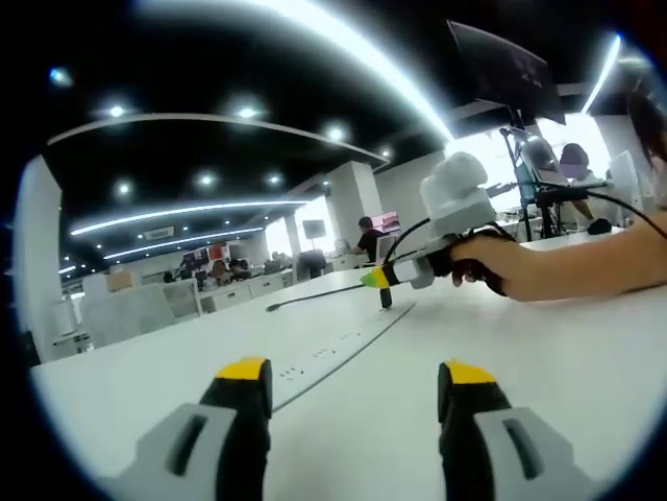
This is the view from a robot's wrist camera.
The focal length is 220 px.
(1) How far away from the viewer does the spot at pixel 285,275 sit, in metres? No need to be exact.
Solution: 2.39 metres
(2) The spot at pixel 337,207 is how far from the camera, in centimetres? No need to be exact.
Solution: 461 centimetres
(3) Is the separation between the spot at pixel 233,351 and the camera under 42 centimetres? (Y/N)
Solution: Y
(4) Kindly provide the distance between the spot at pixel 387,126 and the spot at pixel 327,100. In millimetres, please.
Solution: 1469 millimetres
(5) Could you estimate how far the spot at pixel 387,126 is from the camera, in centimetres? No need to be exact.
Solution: 358 centimetres
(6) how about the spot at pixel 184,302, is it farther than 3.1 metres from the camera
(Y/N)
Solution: N
